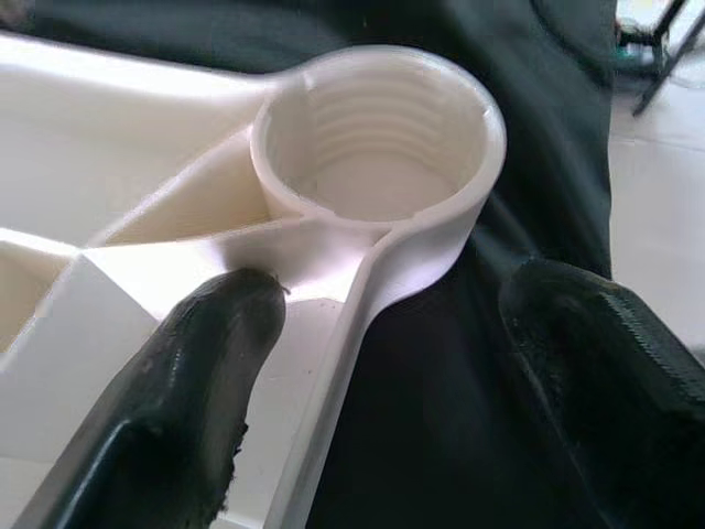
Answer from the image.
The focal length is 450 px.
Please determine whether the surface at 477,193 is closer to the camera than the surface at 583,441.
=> no
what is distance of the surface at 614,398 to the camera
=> approximately 6.4 cm
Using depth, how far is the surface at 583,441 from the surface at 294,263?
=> approximately 6.3 cm
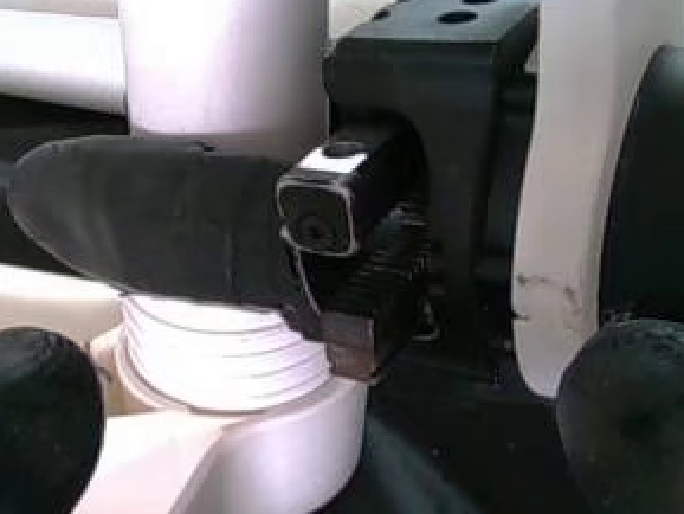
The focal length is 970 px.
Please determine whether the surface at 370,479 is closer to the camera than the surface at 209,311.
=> no
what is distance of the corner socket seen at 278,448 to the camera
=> approximately 18.1 cm
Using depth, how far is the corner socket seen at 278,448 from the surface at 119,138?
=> approximately 6.7 cm
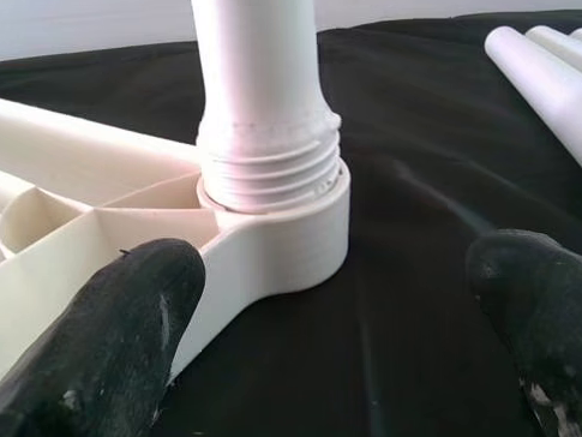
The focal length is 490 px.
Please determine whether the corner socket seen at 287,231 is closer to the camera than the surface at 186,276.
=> no
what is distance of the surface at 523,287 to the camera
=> approximately 7.9 cm
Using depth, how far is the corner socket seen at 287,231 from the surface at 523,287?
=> approximately 8.9 cm
